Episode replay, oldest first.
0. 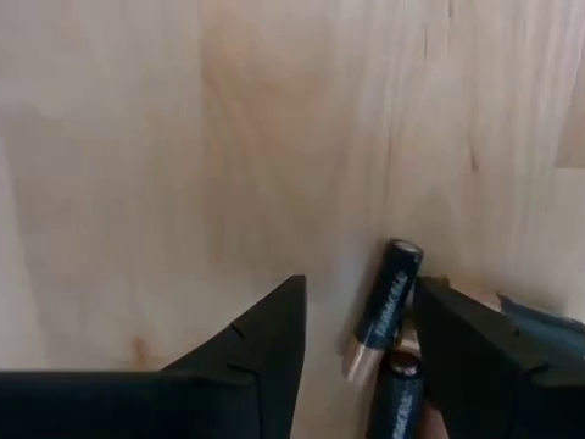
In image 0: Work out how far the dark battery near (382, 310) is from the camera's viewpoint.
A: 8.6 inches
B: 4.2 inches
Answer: B: 4.2 inches
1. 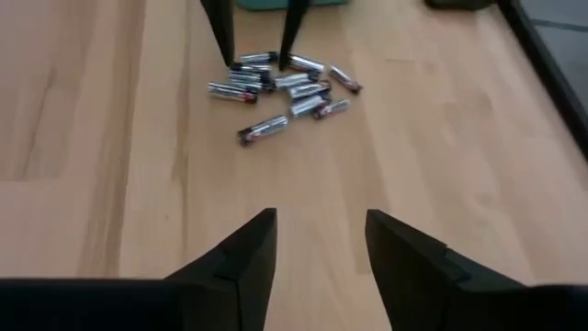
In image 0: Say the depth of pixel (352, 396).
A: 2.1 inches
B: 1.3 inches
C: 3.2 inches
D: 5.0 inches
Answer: D: 5.0 inches
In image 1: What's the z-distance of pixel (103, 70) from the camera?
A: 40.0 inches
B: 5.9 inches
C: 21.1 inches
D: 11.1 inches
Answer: D: 11.1 inches
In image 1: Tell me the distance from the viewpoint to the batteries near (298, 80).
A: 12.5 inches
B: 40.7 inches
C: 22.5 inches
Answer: A: 12.5 inches
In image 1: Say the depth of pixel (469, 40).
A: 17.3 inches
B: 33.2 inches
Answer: A: 17.3 inches
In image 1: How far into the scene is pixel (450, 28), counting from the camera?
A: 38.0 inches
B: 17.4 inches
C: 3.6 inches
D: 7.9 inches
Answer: B: 17.4 inches
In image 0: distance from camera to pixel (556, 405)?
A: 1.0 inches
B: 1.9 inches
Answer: B: 1.9 inches
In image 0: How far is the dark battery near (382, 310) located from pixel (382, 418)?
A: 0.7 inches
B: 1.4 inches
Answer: B: 1.4 inches
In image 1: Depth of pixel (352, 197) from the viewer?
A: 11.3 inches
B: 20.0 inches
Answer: A: 11.3 inches
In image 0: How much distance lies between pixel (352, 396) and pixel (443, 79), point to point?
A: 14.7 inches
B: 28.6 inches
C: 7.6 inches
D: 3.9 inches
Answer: D: 3.9 inches
